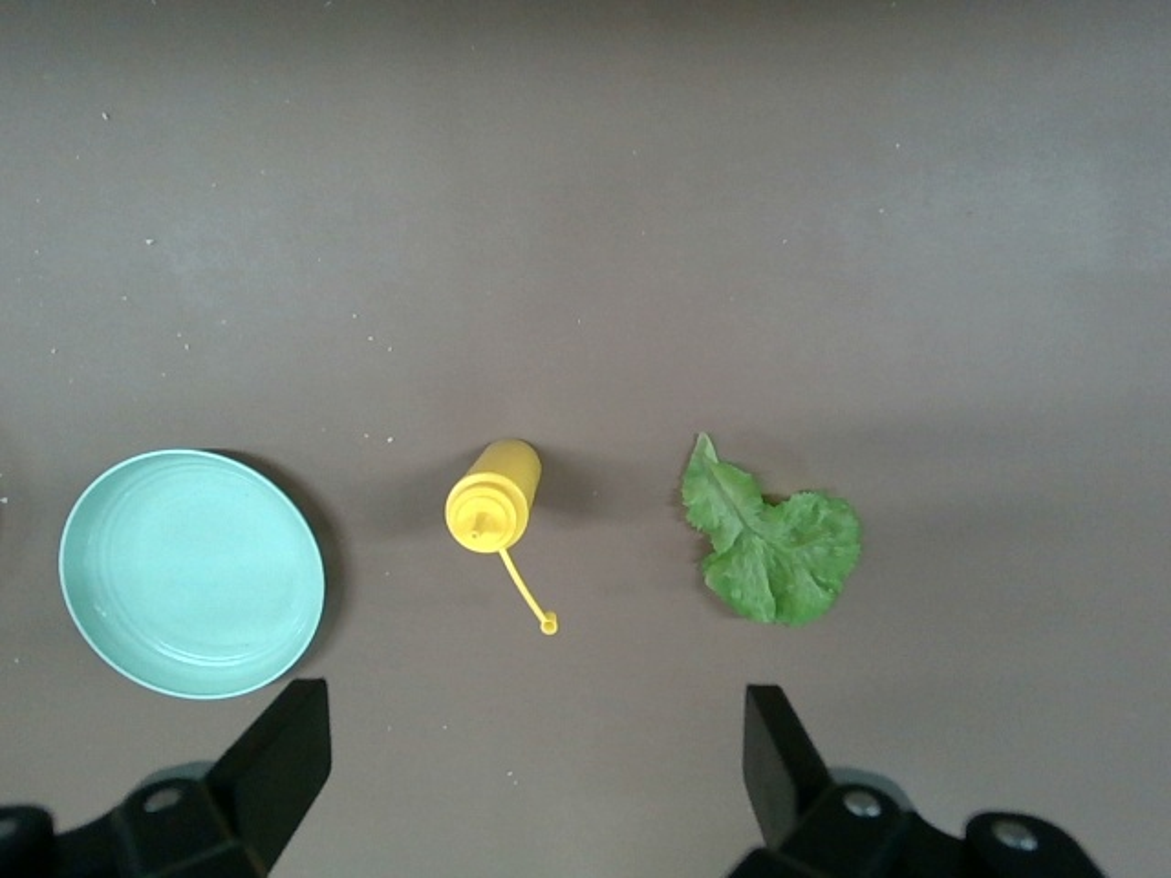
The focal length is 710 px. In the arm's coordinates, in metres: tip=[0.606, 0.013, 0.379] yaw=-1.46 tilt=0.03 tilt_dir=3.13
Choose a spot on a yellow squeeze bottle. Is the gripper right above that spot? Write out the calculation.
Yellow squeeze bottle: pixel (489, 502)
Where the gripper would land: (572, 449)
Gap right in the picture ≈ -0.044 m
Gap up in the picture ≈ -0.006 m
Picture right, in the arm's axes = (cos(yaw), sin(yaw)) = (cos(-1.46), sin(-1.46)) = (0.111, -0.994)
Picture up, in the arm's axes = (-sin(yaw), cos(yaw)) = (0.994, 0.111)
Move = gap right * picture right + gap up * picture up = -0.044 * (0.111, -0.994) + (-0.006) * (0.994, 0.111) = (-0.011, 0.043) m
Goal = tip + move = (0.606, 0.013) + (-0.011, 0.043) = (0.595, 0.056) m
Length of the move = sqrt((-0.011)^2 + 0.043^2) = 0.044 m
Lined up (within 0.02 m)? 0.044 >= 0.02, so no
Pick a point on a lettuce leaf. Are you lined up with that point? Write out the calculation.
Lettuce leaf: pixel (778, 566)
Where the gripper would land: (572, 449)
Gap right in the picture ≈ 0.159 m
Gap up in the picture ≈ -0.092 m
Picture right, in the arm's axes = (cos(yaw), sin(yaw)) = (cos(-1.46), sin(-1.46)) = (0.111, -0.994)
Picture up, in the arm's axes = (-sin(yaw), cos(yaw)) = (0.994, 0.111)
Move = gap right * picture right + gap up * picture up = 0.159 * (0.111, -0.994) + (-0.092) * (0.994, 0.111) = (-0.074, -0.168) m
Goal = tip + move = (0.606, 0.013) + (-0.074, -0.168) = (0.532, -0.155) m
Length of the move = sqrt((-0.074)^2 + (-0.168)^2) = 0.184 m
Lined up (within 0.02 m)? 0.184 >= 0.02, so no
